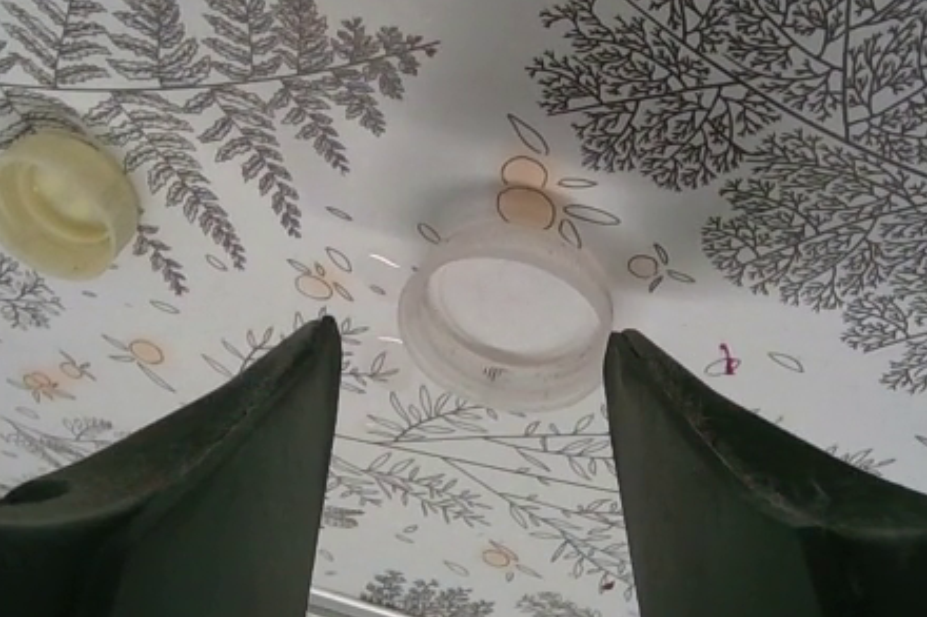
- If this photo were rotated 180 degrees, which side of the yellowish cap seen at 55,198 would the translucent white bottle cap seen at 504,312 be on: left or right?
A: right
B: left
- B
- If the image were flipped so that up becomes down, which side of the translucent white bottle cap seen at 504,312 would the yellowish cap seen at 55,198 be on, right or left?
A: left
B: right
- A
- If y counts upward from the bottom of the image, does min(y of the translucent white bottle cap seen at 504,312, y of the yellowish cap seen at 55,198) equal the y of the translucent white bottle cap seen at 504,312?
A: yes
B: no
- A
